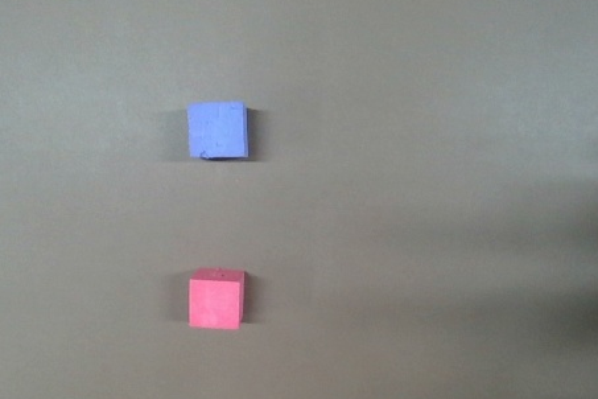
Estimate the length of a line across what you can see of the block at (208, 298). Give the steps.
Actual size ≈ 6.5 cm
Opposite edges: (189, 298), (243, 298)
Size in the image = 243 - 189 = 54 px
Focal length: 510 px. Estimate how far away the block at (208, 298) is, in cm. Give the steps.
Depth = focal length · actual size / size in the image = 510 · 6.5 / 54 = 61.4 cm
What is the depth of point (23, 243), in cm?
66.0
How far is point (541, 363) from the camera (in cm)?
66.8
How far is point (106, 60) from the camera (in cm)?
60.9
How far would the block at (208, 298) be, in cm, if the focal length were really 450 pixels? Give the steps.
Depth = focal length · actual size / size in the image = 450 · 6.5 / 54 = 54.2 cm
